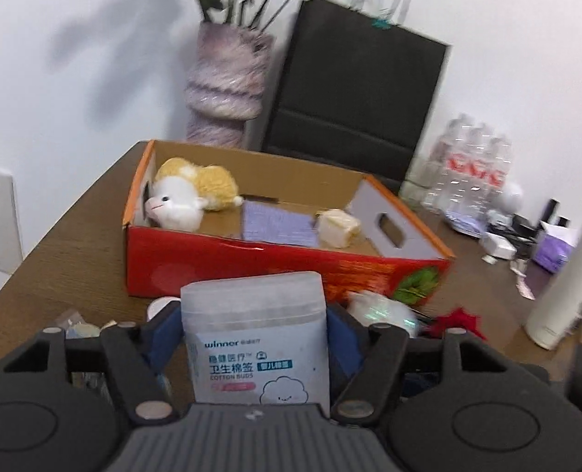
<question>which of the cotton bud box and the point at column 39, row 425 does the camera see from farther away
Don't guess: give "missing" if it isn't shown.</question>
<answer>cotton bud box</answer>
<question>Camera distance of the table at column 68, row 248? Use centimetres. Leave out the unit. Don't guess: give "missing" if it isn't shown.</question>
<answer>29.2</answer>
<question>closest to cam between the point at column 100, row 288 and the point at column 286, row 243?</question>
<answer>point at column 100, row 288</answer>
